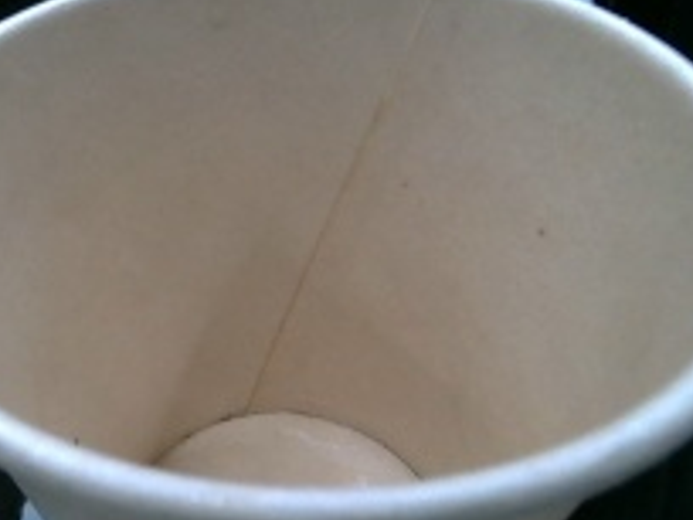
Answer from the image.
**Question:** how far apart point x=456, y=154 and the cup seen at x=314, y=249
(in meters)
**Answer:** Somewhere around 0.038 m.

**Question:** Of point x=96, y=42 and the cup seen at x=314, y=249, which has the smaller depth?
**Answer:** The nearer one is point x=96, y=42.

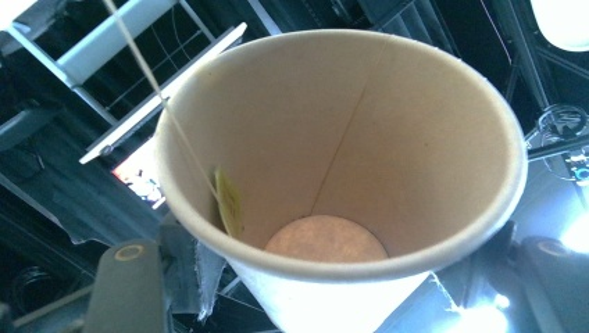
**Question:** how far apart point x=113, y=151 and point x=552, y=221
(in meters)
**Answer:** Somewhere around 3.348 m.

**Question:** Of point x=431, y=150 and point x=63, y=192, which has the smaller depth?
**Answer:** The nearer one is point x=431, y=150.

